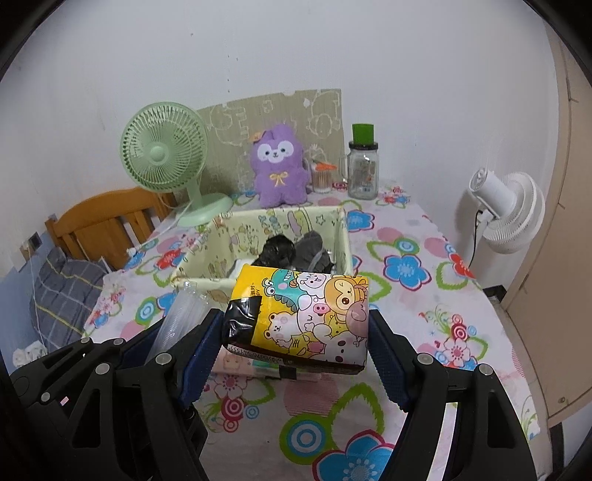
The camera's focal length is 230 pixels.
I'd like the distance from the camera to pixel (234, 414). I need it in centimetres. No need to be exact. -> Around 19 centimeters
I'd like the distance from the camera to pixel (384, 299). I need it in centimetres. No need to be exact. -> Around 30 centimeters
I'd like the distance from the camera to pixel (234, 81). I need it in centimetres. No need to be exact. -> Around 48 centimeters
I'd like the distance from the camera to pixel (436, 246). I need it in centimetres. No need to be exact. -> Around 37 centimeters
